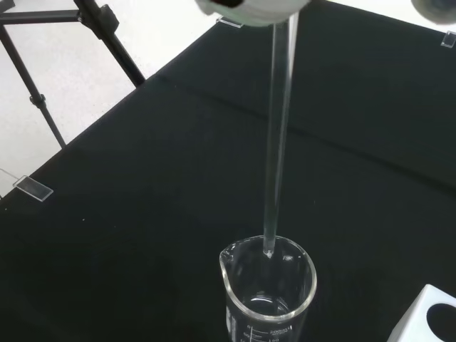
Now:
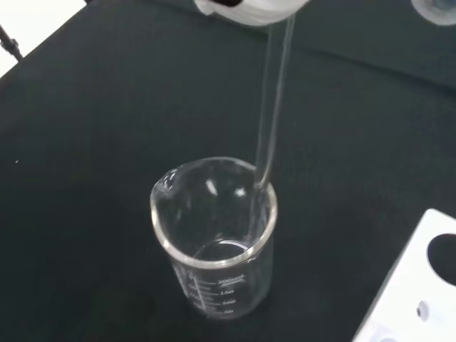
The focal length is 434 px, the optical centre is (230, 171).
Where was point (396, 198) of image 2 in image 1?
[397, 271]
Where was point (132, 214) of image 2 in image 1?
[181, 271]
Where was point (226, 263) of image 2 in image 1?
[280, 317]
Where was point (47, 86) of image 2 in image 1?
[106, 156]
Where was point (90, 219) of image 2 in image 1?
[147, 274]
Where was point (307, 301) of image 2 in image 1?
out of view
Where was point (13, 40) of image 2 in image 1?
[42, 96]
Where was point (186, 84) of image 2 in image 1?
[223, 162]
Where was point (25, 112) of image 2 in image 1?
[88, 178]
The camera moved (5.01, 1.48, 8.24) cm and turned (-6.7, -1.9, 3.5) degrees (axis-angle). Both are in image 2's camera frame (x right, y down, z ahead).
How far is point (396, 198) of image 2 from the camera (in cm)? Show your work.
Match in image 1: (397, 271)
Lens distortion: small
Without the rotation = (397, 271) rotated by (6.7, 1.9, -3.5) degrees = (415, 209)
Shift in x = 415 - 396 = 19 px
Pixels from centre = 415 - 230 = 185 px
Depth = (focal length * move right - pixels from centre * move ahead) / shift = (434 * 5.01 - 185 * 8.24) / 19 = (2174.34 - 1524.4) / 19 = 649.94 / 19 = 34.2 cm
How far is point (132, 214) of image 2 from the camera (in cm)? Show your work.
Match in image 1: (181, 271)
Lens distortion: small
Without the rotation = (181, 271) rotated by (6.7, 1.9, -3.5) degrees = (201, 221)
Shift in x = 201 - 132 = 69 px
Pixels from centre = 201 - 230 = -29 px
Depth = (focal length * move right - pixels from centre * move ahead) / shift = (434 * 5.01 - (-29) * 8.24) / 69 = (2174.34 - (-238.96)) / 69 = 2413.3 / 69 = 35.0 cm
